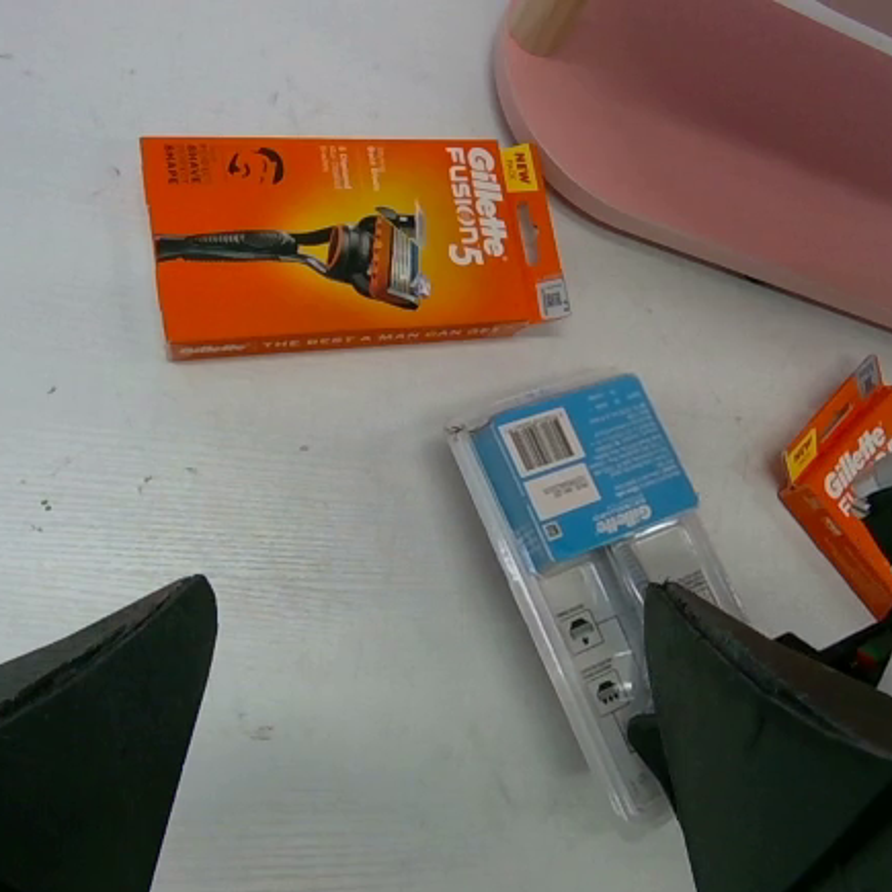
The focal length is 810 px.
At full length, the orange Gillette pack near (296, 245) measures close to 194 mm.
The true width of the orange Gillette pack near (296, 245) is 101 mm.
The camera is separated from the wooden post near (548, 35) by 413 mm.
The picture puts the orange Gillette pack near (296, 245) at a depth of 369 mm.
